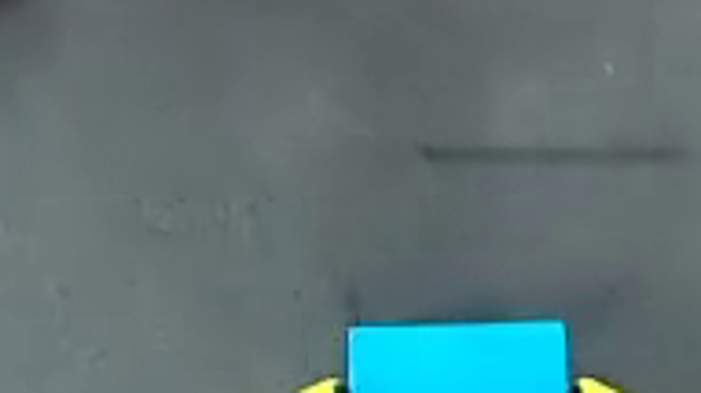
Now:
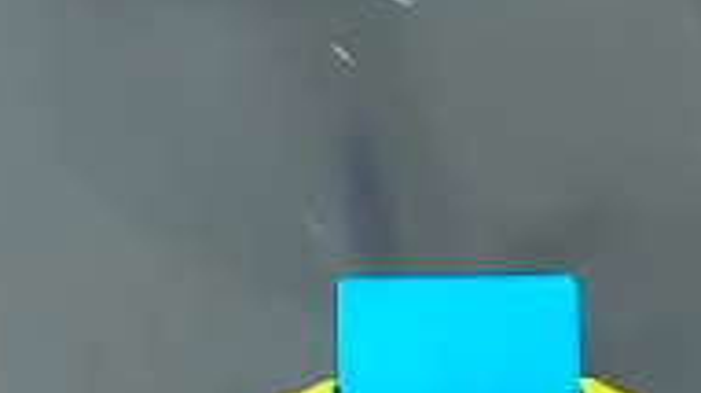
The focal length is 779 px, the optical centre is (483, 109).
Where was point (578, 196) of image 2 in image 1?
out of view
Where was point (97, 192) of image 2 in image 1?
out of view
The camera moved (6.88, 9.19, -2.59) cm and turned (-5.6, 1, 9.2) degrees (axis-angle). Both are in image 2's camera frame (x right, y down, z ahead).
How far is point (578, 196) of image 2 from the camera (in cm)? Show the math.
In image 1: out of view, so can't triangulate
Depth ≈ 15.4 cm
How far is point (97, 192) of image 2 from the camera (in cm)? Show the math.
In image 1: out of view, so can't triangulate
Depth ≈ 13.9 cm
